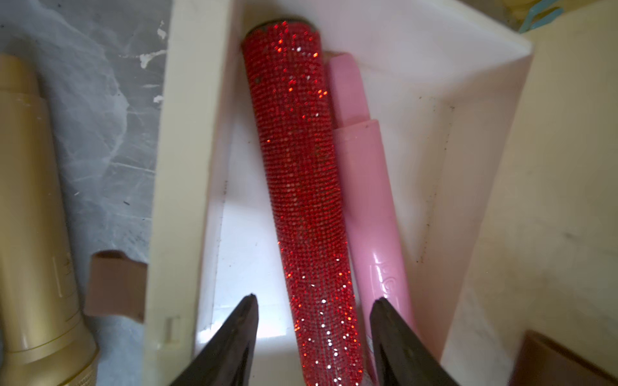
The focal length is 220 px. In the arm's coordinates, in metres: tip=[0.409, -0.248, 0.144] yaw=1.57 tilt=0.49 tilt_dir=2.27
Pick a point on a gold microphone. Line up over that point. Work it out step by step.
Gold microphone: at (65, 355)
Spot straight below the gripper: (297, 284)
Error right in the image ≈ -0.145 m
Error up in the image ≈ -0.071 m
Image right, in the arm's axes = (cos(yaw), sin(yaw)) = (cos(1.57), sin(1.57)) = (0.001, 1.000)
Image up, in the arm's axes = (-sin(yaw), cos(yaw)) = (-1.000, 0.001)
Move = error right × image right + error up × image up = -0.145 × (0.001, 1.000) + (-0.071) × (-1.000, 0.001) = (0.071, -0.145) m
New position = tip + move = (0.409, -0.248) + (0.071, -0.145) = (0.480, -0.393) m
Length of the move = √(0.071² + (-0.145)²) = 0.161 m
Already lined up (within 0.02 m)? 0.161 ≥ 0.02, so no
